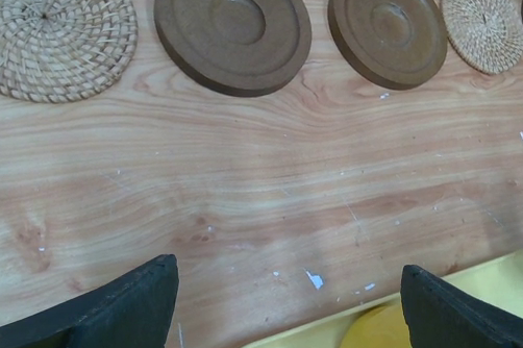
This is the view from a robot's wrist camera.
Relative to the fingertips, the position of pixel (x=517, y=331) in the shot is lower.
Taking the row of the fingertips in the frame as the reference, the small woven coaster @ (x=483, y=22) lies above it.
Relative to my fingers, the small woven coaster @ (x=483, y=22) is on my right.
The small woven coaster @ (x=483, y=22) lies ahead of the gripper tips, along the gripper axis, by 0.31 meters.
